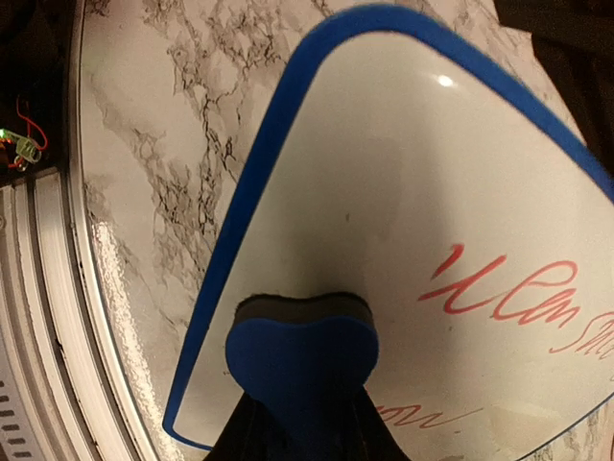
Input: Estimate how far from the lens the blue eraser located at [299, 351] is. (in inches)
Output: 3 inches
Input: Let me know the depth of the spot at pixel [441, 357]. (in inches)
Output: 4 inches
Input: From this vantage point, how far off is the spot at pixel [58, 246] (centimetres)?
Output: 18 centimetres
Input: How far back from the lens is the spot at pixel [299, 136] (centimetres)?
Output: 6 centimetres
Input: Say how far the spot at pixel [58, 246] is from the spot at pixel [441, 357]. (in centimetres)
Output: 23 centimetres
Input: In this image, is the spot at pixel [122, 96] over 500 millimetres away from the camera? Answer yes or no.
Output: no
